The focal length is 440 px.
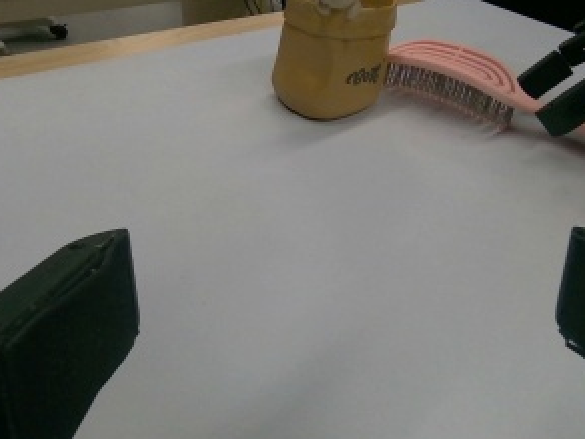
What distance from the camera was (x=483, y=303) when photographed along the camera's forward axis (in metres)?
0.204

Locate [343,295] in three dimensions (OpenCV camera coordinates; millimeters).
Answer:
(24, 35, 201)

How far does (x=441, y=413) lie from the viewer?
16.3 cm

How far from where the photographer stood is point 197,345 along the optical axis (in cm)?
17.6

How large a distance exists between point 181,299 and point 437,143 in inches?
8.44

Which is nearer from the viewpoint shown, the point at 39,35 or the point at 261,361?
the point at 261,361

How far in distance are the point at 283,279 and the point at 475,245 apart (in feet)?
0.357

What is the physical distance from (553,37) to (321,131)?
0.399 m

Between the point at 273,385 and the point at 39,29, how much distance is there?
217.4 centimetres

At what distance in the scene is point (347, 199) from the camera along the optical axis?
0.835 feet

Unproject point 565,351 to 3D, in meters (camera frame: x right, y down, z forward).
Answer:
(0.120, 0.058, 0.187)

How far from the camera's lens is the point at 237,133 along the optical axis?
0.299 metres

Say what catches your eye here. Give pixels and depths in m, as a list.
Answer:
- cup (331, 61): 0.287 m

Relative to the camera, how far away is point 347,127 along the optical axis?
31.7 centimetres

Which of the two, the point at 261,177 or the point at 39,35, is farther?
the point at 39,35

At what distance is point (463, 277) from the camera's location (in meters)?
0.216

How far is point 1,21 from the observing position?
46.65 inches

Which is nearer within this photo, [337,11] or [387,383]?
[387,383]
